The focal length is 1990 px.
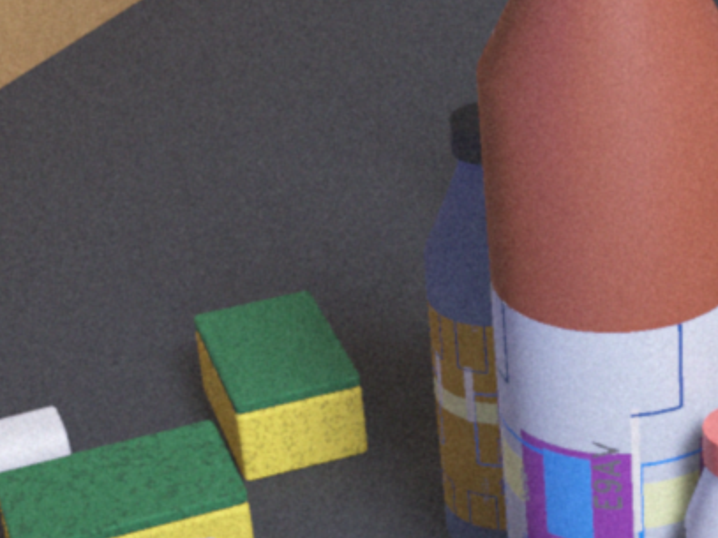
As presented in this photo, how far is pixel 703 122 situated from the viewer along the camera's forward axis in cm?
62.0

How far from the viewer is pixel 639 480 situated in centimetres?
67.4

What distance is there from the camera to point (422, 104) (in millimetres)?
1214

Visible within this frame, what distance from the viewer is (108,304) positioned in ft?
3.364

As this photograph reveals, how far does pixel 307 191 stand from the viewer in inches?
44.15

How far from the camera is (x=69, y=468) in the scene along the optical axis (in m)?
0.824

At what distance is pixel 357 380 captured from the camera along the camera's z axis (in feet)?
2.826
